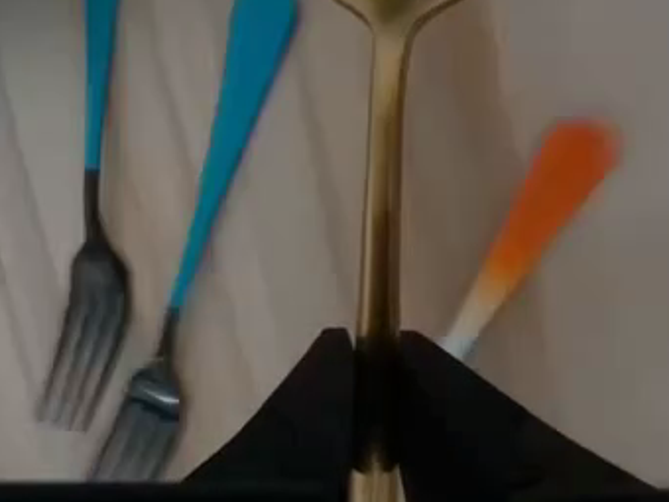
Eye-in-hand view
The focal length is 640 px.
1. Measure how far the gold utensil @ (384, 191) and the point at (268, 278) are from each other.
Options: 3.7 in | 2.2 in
3.7 in
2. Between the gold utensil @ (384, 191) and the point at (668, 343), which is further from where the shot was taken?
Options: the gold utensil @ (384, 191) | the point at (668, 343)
the point at (668, 343)
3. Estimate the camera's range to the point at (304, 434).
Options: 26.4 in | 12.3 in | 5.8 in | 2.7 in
2.7 in
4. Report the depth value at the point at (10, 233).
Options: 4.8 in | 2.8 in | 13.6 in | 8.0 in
8.0 in
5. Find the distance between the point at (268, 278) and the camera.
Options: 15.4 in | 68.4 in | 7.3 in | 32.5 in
7.3 in
